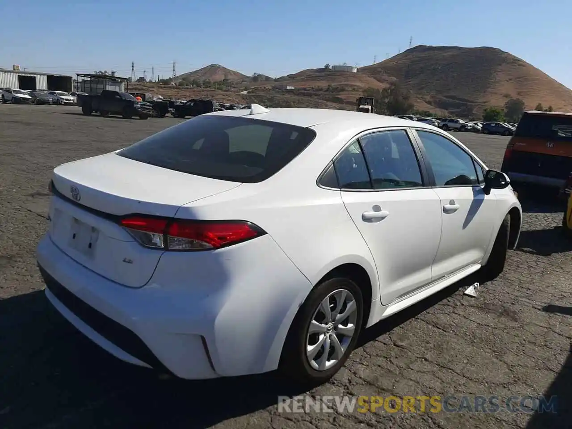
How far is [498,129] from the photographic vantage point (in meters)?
50.1

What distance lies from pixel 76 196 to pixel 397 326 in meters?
2.55

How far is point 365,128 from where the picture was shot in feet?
11.5

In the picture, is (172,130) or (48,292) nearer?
(48,292)

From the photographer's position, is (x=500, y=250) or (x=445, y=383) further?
(x=500, y=250)

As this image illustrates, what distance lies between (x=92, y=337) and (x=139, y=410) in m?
0.47

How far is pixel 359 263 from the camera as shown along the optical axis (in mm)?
3039

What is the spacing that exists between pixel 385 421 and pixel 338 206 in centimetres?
124

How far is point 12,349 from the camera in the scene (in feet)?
10.6

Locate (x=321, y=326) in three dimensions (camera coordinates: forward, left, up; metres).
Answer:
(2.93, -0.21, -0.65)

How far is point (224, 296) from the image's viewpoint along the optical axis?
2.43 metres

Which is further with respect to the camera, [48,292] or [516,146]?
[516,146]

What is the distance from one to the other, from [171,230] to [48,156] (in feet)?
33.7

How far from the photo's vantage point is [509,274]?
17.8 ft

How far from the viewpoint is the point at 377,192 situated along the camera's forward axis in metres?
3.33

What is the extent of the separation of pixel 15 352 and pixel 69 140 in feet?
44.8

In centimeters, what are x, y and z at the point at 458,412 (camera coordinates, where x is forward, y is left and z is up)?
(297, -101, -116)

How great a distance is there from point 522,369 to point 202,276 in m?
2.39

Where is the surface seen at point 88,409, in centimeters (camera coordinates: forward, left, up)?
(272, 105, -104)

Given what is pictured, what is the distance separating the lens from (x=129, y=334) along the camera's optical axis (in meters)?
2.50

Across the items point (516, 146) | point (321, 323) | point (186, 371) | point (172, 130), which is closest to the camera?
point (186, 371)

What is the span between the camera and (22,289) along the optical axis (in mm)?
4074

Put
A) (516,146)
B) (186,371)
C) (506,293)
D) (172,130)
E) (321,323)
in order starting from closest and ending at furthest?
(186,371) < (321,323) < (172,130) < (506,293) < (516,146)
